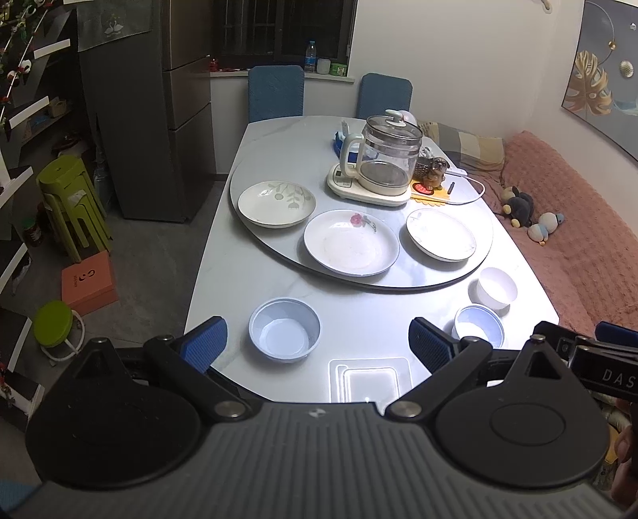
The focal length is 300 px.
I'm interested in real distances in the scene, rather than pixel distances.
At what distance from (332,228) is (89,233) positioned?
1.547 metres

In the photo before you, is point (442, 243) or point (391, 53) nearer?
point (442, 243)

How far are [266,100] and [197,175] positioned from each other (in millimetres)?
683

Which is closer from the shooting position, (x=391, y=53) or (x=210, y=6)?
(x=210, y=6)

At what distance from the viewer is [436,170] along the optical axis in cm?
86.2

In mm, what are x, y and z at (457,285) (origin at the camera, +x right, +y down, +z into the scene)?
(327, 82, 653)

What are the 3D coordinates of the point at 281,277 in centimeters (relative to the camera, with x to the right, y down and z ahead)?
(-7.9, 5.5, 63.0)

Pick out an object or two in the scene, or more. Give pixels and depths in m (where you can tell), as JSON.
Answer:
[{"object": "leaf-patterned plate", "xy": [276, 204], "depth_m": 0.782}, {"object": "white bowl", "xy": [493, 288]}, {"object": "blue bowl", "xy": [284, 329], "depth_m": 0.538}, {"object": "small figurine", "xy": [433, 174], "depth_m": 0.877}, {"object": "white plate", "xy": [441, 234], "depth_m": 0.756}, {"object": "glass kettle", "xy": [385, 161]}]

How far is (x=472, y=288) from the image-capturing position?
2.130ft

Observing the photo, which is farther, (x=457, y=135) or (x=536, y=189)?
(x=457, y=135)

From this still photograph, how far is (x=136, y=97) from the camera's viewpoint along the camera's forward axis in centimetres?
127.0

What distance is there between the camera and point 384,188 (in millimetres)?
779

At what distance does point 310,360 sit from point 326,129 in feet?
3.373

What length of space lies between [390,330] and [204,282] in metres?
0.392

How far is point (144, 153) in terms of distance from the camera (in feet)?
4.963

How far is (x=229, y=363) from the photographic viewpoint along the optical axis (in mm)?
477

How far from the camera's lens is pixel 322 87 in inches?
73.07

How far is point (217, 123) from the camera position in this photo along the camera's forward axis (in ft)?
6.456
